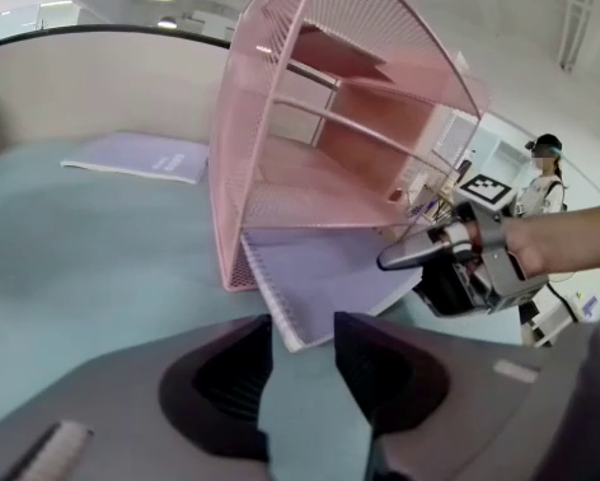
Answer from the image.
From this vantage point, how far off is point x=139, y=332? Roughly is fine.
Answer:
Point x=139, y=332 sits about 11 cm away.
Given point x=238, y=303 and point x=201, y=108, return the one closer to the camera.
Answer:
The closer one is point x=238, y=303.
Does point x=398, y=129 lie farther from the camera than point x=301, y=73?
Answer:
no
